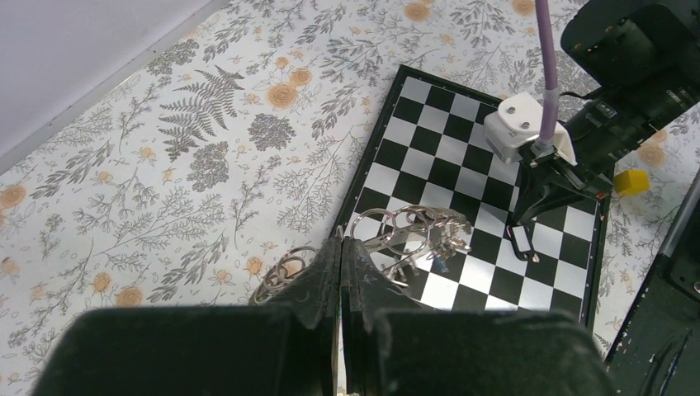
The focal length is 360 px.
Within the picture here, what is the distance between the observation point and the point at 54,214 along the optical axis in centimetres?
42.4

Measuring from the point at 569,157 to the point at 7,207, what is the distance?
0.615m

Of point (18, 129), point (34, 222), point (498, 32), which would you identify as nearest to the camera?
point (34, 222)

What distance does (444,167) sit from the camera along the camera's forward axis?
45.2 centimetres

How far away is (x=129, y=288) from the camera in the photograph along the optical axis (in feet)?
1.317

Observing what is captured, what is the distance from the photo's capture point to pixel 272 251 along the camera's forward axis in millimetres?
425

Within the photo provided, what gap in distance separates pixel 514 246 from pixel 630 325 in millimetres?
169

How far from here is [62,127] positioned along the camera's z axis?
468 mm

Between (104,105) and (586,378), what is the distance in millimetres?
590

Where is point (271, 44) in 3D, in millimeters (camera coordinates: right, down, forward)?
(-119, -234, 526)

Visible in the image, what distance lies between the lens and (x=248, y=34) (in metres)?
0.531

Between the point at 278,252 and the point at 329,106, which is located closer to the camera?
the point at 278,252

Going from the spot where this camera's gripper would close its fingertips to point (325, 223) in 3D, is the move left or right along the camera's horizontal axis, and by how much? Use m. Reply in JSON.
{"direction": "left", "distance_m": 0.030}

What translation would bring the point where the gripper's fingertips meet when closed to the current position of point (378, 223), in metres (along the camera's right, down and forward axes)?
(0.034, 0.008, 0.273)

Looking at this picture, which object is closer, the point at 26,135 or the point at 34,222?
the point at 34,222

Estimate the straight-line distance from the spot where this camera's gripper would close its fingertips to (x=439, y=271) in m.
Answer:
0.285

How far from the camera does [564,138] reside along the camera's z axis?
285 millimetres

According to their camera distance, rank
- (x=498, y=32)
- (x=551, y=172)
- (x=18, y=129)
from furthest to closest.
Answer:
1. (x=498, y=32)
2. (x=18, y=129)
3. (x=551, y=172)

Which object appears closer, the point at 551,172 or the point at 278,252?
the point at 551,172

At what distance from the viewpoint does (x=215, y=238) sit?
0.426 metres

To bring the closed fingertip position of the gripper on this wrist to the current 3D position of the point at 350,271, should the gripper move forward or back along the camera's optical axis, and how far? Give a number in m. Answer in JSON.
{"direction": "back", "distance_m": 0.048}

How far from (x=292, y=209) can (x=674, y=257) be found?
48.7 cm

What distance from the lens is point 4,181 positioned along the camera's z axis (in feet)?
1.423

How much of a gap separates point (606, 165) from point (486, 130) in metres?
0.119

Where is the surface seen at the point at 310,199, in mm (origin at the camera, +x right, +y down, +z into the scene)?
(-52, -3, 450)

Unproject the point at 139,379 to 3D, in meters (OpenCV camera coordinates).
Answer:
(-0.018, 0.015, 0.029)

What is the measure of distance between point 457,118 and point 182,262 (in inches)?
15.45
